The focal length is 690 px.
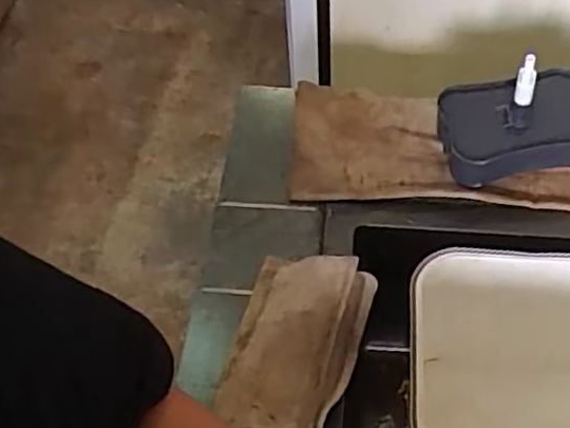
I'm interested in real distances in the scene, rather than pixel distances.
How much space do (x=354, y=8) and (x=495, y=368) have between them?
49.1cm

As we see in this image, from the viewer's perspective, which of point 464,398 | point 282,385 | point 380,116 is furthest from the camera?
point 464,398

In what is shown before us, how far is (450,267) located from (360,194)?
4.07 inches

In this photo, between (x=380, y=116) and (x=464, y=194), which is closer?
(x=464, y=194)

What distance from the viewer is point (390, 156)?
632 mm

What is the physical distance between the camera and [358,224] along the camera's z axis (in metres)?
0.604

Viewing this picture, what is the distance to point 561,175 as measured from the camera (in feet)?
2.036

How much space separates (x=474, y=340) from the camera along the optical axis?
2.382ft

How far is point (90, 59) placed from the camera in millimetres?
2466

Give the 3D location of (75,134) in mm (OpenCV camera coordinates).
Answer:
(-581, -221, 2083)

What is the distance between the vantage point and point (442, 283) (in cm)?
59.1

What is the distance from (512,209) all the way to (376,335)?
0.761ft

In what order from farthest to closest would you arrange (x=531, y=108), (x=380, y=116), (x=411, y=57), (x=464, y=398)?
(x=411, y=57), (x=464, y=398), (x=380, y=116), (x=531, y=108)

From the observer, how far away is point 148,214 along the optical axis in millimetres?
1896

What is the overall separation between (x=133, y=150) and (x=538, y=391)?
1.575 m

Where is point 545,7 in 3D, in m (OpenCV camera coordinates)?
(0.306, -0.243, 0.790)

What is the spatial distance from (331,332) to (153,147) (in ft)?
5.371

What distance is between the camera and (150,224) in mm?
1866

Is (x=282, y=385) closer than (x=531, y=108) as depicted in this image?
Yes

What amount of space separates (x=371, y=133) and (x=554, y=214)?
0.187 metres

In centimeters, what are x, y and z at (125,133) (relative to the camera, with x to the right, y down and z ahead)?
(-44.6, -22.6, 208.0)

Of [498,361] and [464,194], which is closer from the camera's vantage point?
[464,194]

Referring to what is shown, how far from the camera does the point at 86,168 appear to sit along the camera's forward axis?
204.3 cm
